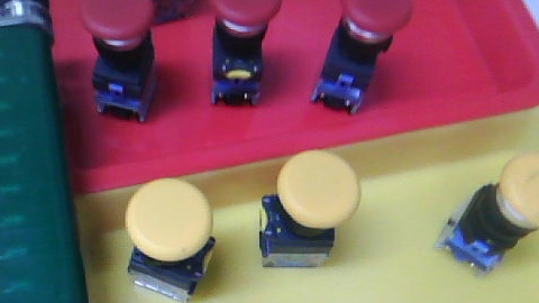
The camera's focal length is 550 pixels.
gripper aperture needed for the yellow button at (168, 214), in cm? 3.7 cm
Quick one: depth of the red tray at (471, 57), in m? 0.380 m
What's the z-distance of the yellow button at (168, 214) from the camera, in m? 0.239 m
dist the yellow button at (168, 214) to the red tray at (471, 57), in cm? 26.5 cm
